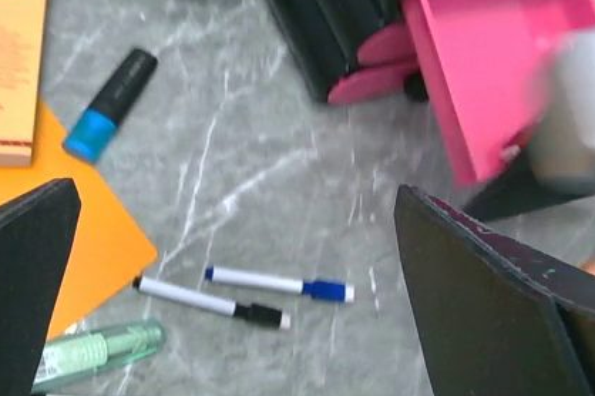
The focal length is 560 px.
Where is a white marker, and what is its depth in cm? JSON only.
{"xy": [256, 314], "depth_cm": 38.1}
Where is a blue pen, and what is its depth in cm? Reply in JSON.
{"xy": [323, 289], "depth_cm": 40.4}
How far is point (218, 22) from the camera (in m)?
0.50
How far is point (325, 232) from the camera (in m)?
0.44
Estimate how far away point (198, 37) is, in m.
0.49
